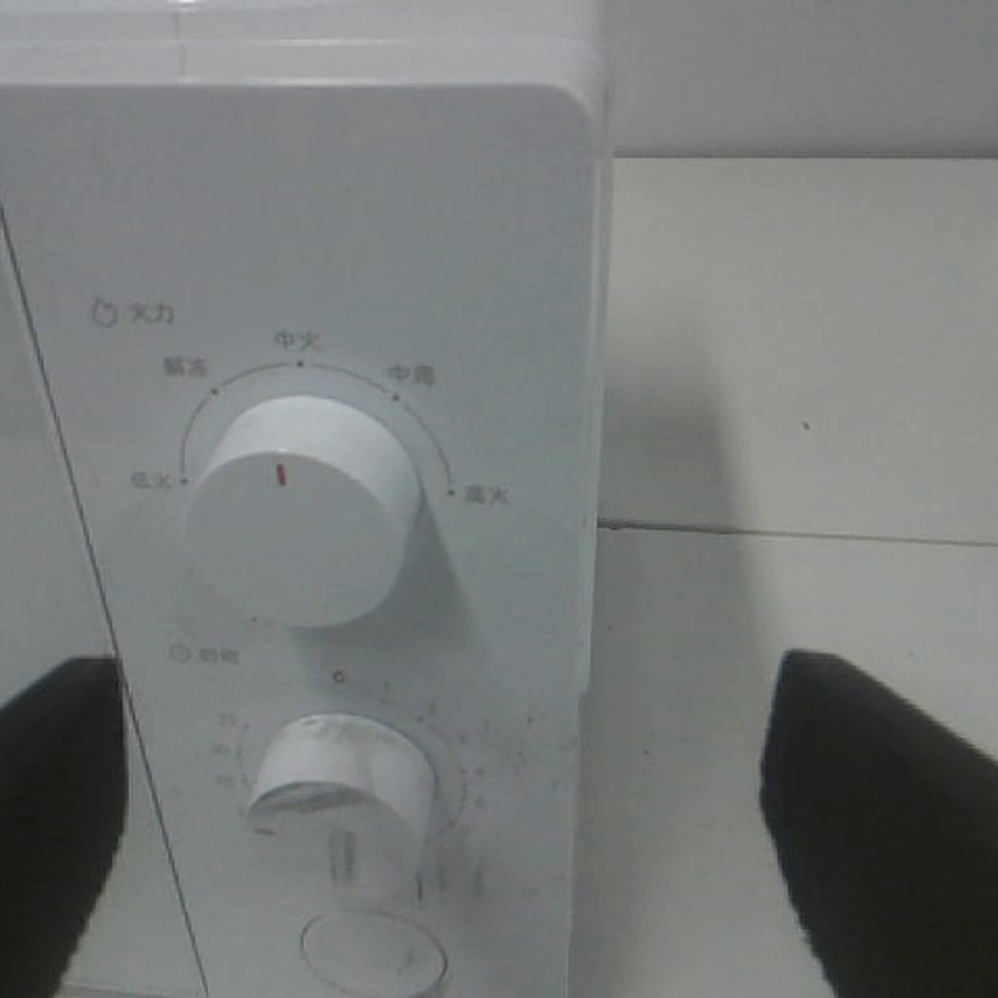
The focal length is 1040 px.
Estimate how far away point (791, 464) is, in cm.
51.8
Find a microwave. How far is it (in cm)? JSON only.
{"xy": [192, 321], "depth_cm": 17.0}
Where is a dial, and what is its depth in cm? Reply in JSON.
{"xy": [308, 489], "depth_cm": 16.3}
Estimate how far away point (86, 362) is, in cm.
17.7
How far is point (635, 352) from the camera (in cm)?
63.2
